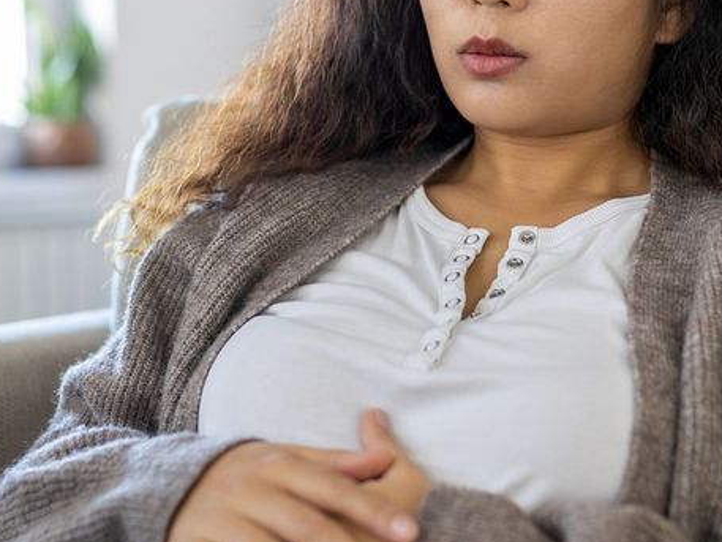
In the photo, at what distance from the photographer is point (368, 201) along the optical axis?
49.8 inches

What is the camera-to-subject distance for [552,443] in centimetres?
101

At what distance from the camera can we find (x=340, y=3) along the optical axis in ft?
4.57

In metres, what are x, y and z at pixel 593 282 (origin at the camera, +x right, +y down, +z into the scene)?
(0.15, 0.01, 1.11)

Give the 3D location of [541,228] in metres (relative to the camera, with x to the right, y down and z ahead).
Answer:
(0.13, -0.03, 1.20)

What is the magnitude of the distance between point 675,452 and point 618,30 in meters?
0.33

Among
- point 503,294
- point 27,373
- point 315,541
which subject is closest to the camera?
point 315,541

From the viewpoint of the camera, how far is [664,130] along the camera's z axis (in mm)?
1249

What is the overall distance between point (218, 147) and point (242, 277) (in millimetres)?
191

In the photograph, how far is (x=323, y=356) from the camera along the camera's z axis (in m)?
1.11

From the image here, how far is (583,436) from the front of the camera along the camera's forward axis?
1.02 meters

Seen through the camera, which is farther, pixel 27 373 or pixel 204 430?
pixel 27 373

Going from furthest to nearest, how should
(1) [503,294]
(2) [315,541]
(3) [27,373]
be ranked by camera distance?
(3) [27,373] > (1) [503,294] > (2) [315,541]

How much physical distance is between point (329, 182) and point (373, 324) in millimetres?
198

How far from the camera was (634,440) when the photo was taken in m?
1.01

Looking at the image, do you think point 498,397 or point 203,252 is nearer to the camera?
point 498,397

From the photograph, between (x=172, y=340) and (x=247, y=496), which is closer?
(x=247, y=496)

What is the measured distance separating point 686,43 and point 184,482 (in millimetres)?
529

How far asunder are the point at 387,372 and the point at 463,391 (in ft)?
0.19

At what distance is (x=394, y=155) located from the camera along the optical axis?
1.34 meters

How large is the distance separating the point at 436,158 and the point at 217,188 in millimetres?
176

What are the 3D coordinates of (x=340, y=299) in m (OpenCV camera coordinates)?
(-0.01, 0.02, 1.17)

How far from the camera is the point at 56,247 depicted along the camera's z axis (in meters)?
3.30
